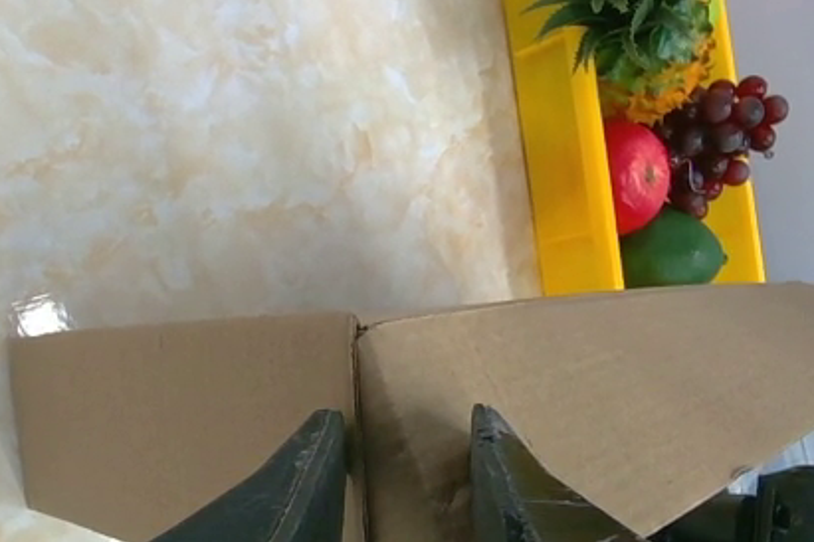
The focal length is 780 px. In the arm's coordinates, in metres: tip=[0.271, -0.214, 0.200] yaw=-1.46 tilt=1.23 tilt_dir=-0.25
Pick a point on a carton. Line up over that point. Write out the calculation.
Carton: pixel (652, 396)
Where the gripper would land: (405, 429)
Offset right in the image ≈ 0.069 m
Offset up in the image ≈ 0.010 m
Image right, in the arm's axes = (cos(yaw), sin(yaw)) = (cos(-1.46), sin(-1.46)) = (0.111, -0.994)
Image up, in the arm's axes = (-sin(yaw), cos(yaw)) = (0.994, 0.111)
Move = offset right · image right + offset up · image up = 0.069 · (0.111, -0.994) + 0.010 · (0.994, 0.111) = (0.018, -0.067) m
Goal = tip + move = (0.271, -0.214) + (0.018, -0.067) = (0.289, -0.281) m
Length of the move = √(0.018² + (-0.067)²) = 0.069 m
Already lined up (within 0.02 m)? 0.069 ≥ 0.02, so no
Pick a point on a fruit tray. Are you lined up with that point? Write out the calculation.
Fruit tray: pixel (559, 109)
Where the gripper would land: (405, 429)
Offset right in the image ≈ 0.275 m
Offset up in the image ≈ 0.222 m
Image right, in the arm's axes = (cos(yaw), sin(yaw)) = (cos(-1.46), sin(-1.46)) = (0.111, -0.994)
Image up, in the arm's axes = (-sin(yaw), cos(yaw)) = (0.994, 0.111)
Move = offset right · image right + offset up · image up = 0.275 · (0.111, -0.994) + 0.222 · (0.994, 0.111) = (0.251, -0.249) m
Goal = tip + move = (0.271, -0.214) + (0.251, -0.249) = (0.522, -0.463) m
Length of the move = √(0.251² + (-0.249)²) = 0.354 m
Lined up (within 0.02 m)? 0.354 ≥ 0.02, so no
